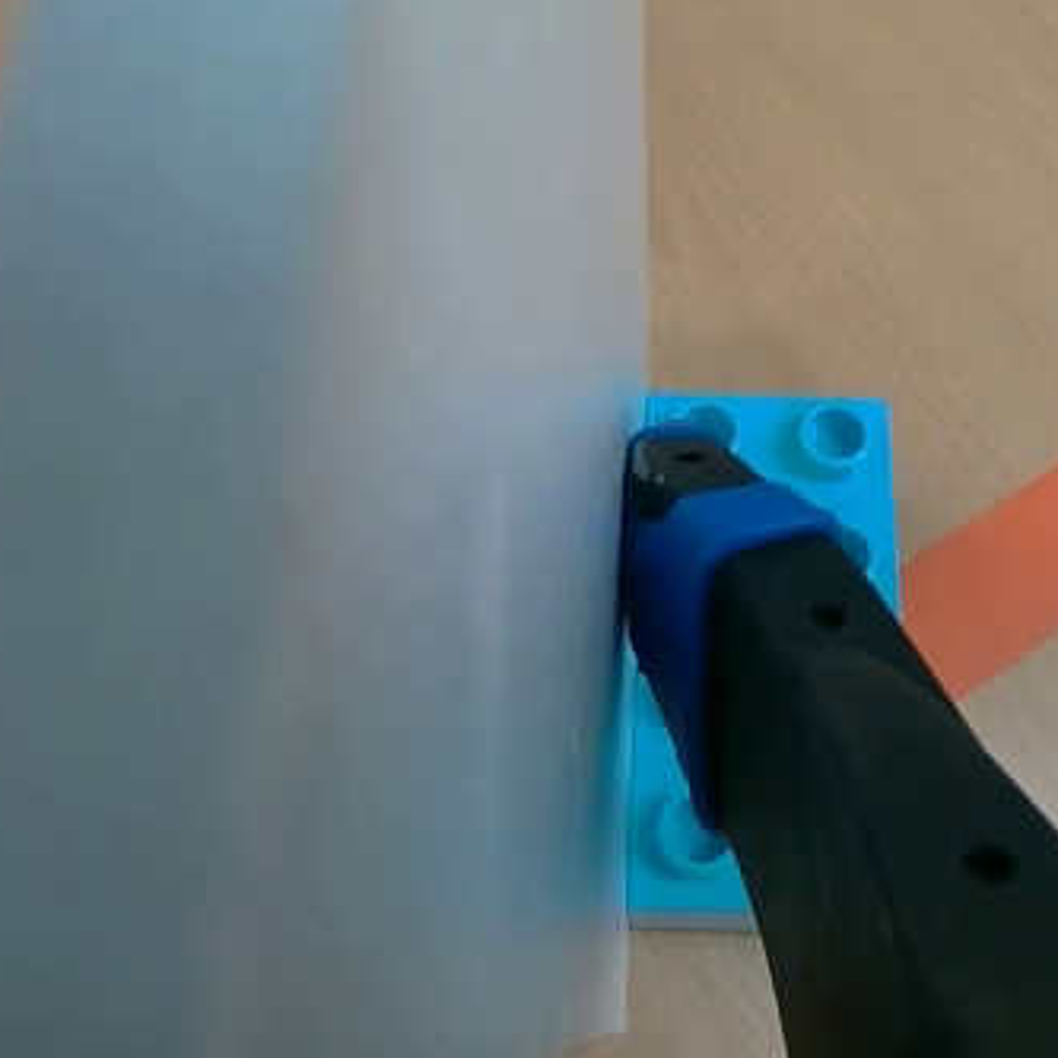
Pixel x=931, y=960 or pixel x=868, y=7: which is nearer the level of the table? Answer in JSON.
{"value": "pixel x=868, y=7"}
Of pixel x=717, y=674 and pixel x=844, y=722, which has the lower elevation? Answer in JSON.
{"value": "pixel x=717, y=674"}
